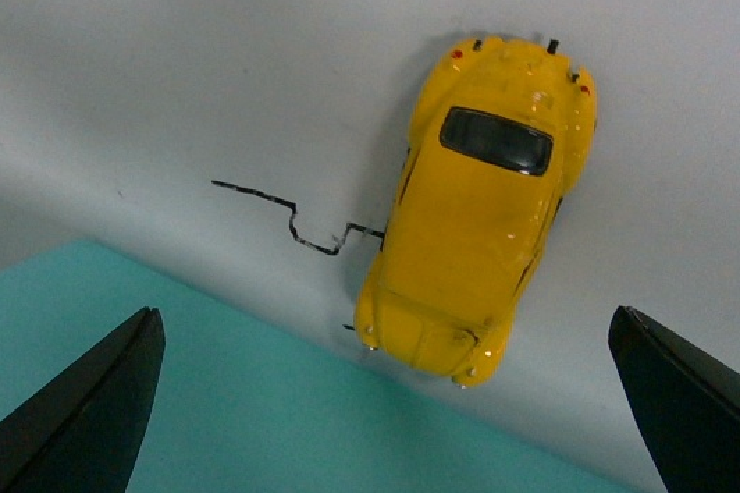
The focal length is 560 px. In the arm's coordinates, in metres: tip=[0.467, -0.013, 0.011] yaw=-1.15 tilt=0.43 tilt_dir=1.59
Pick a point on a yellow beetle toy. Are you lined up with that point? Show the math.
Yellow beetle toy: at (481, 215)
Where the gripper would land: (428, 228)
Offset right in the picture ~ 0.012 m
Offset up in the picture ~ 0.005 m
Picture right, in the arm's axes = (cos(yaw), sin(yaw)) = (cos(-1.15), sin(-1.15)) = (0.408, -0.913)
Picture up, in the arm's axes = (-sin(yaw), cos(yaw)) = (0.913, 0.408)
Move = offset right * picture right + offset up * picture up = 0.012 * (0.408, -0.913) + 0.005 * (0.913, 0.408) = (0.009, -0.009) m
Target = tip + move = (0.467, -0.013) + (0.009, -0.009) = (0.476, -0.022) m
Length of the move = sqrt(0.009**2 + (-0.009)**2) = 0.013 m
Lined up (within 0.02 m)? 0.013 < 0.02, so yes
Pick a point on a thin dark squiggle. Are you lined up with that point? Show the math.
Thin dark squiggle: at (288, 217)
Where the gripper would land: (428, 228)
Offset right in the picture ~ -0.056 m
Offset up in the picture ~ -0.021 m
Picture right, in the arm's axes = (cos(yaw), sin(yaw)) = (cos(-1.15), sin(-1.15)) = (0.408, -0.913)
Picture up, in the arm's axes = (-sin(yaw), cos(yaw)) = (0.913, 0.408)
Move = offset right * picture right + offset up * picture up = -0.056 * (0.408, -0.913) + (-0.021) * (0.913, 0.408) = (-0.042, 0.043) m
Target = tip + move = (0.467, -0.013) + (-0.042, 0.043) = (0.425, 0.030) m
Length of the move = sqrt((-0.042)**2 + 0.043**2) = 0.060 m
Lined up (within 0.02 m)? 0.060 >= 0.02, so no
